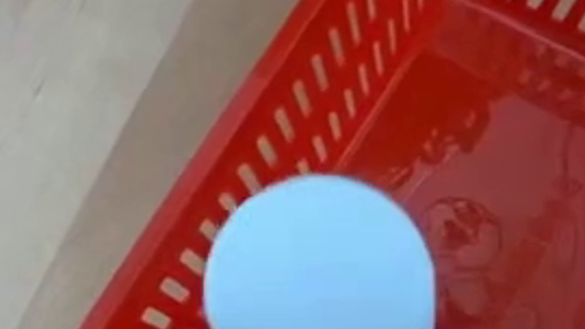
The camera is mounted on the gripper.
the spot at pixel 159,124/the spot at pixel 163,291 closer to camera = spot at pixel 163,291
the spot at pixel 44,146/the spot at pixel 289,111 closer to camera = spot at pixel 289,111
the spot at pixel 336,29/the spot at pixel 508,85 closer to camera = spot at pixel 336,29
depth of the spot at pixel 380,79 (centimetres) = 19
estimated 3D distance, the spot at pixel 336,29 to the spot at pixel 508,85 (centimetres) = 6
